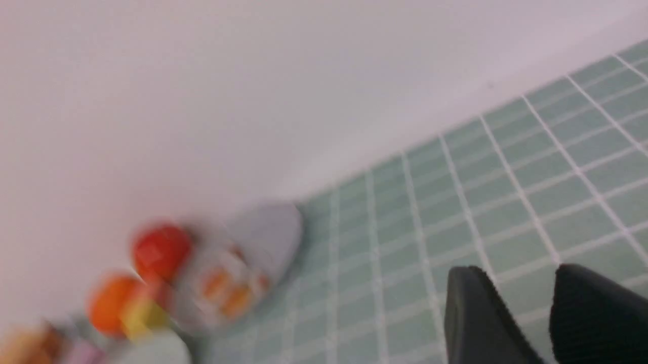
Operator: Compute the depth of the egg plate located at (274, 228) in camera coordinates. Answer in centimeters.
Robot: 59.9 centimeters.
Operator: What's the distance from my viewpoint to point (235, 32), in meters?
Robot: 0.501 meters.
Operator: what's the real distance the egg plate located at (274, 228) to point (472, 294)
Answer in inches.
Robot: 20.3 inches.
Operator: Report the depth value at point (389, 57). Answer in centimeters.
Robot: 52.1 centimeters.
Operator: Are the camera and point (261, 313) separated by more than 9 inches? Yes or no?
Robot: Yes.
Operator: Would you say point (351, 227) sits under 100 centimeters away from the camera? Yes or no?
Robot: Yes.
